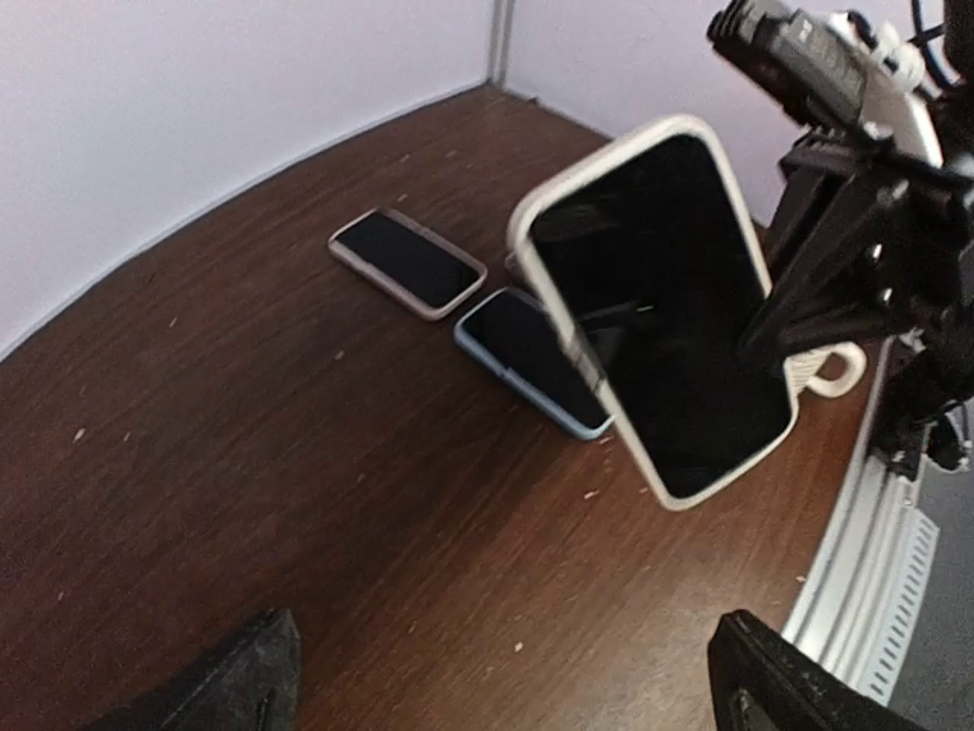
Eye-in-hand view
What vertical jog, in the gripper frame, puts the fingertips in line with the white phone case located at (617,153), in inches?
Go 3.6 inches up.

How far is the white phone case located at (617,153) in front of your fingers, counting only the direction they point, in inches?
3.7 inches along the approach axis.

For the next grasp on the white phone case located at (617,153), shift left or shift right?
Right, as far as I can tell.

